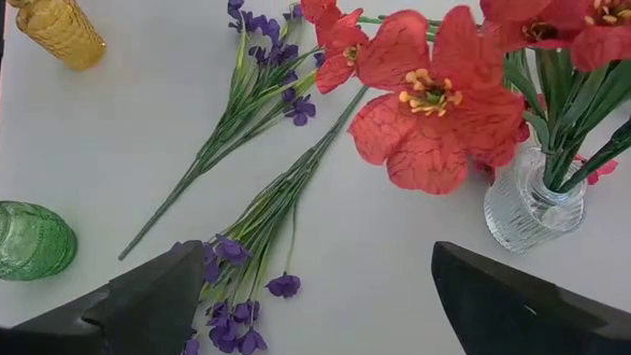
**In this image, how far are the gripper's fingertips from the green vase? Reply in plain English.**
Around 12.5 inches to the green vase.

